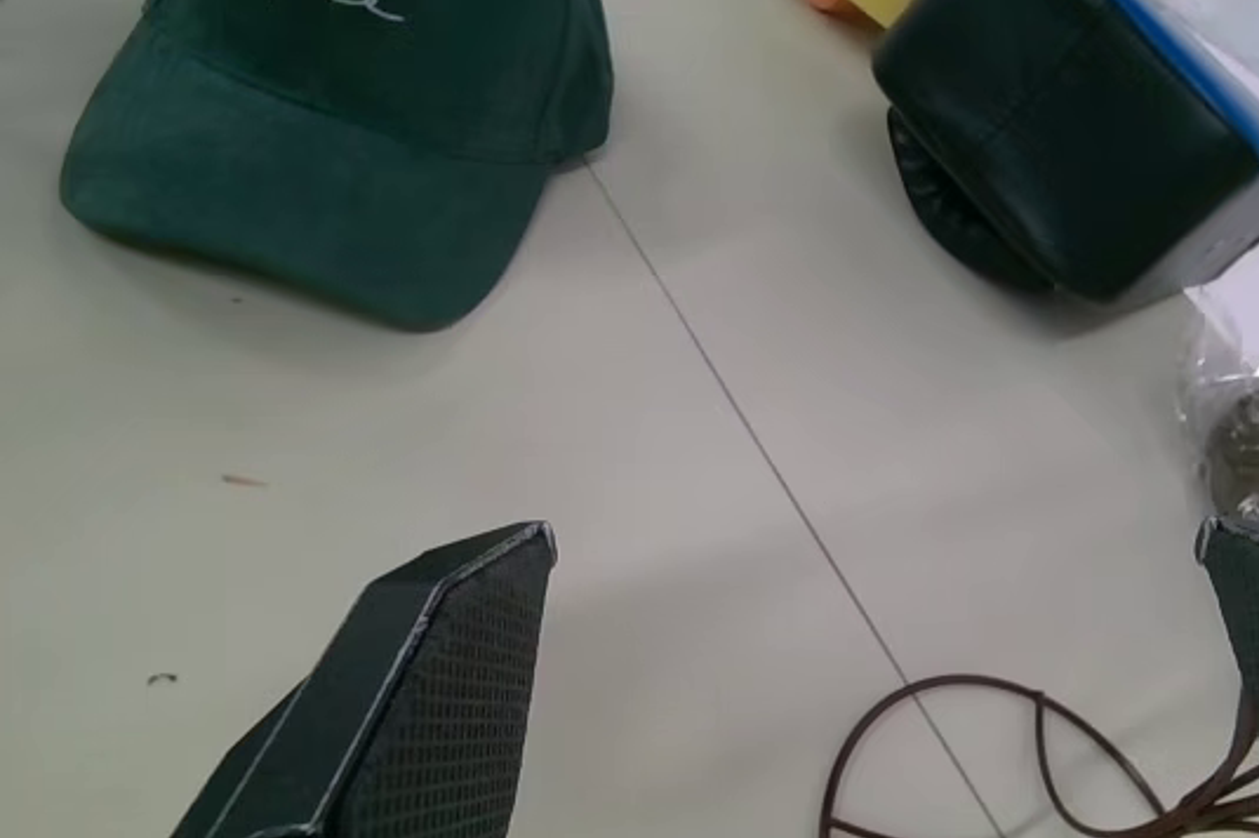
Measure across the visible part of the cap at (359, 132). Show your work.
True size: about 21.2 cm
Edges: (76, 132), (605, 132)
Size in pixels = 605 - 76 = 529 px
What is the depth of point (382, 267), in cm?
33.7
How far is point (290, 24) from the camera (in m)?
0.320
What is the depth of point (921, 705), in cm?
35.9
